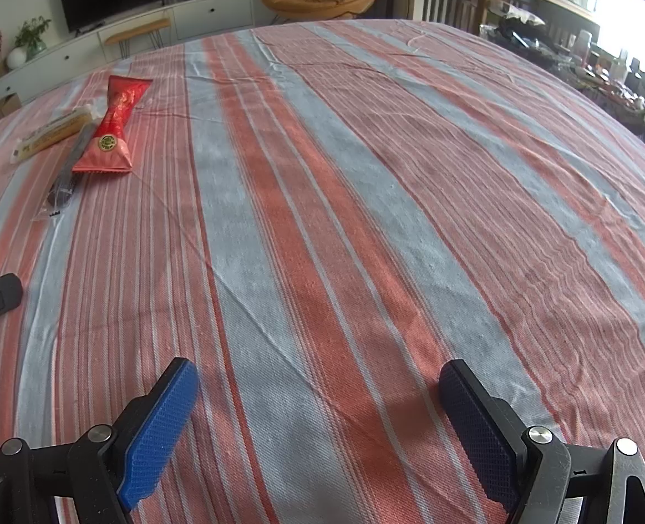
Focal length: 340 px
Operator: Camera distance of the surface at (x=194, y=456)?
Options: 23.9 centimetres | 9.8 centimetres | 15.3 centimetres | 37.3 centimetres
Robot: 9.8 centimetres
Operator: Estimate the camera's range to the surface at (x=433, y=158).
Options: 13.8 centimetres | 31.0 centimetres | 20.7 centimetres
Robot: 20.7 centimetres
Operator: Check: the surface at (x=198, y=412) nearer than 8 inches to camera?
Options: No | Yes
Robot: Yes
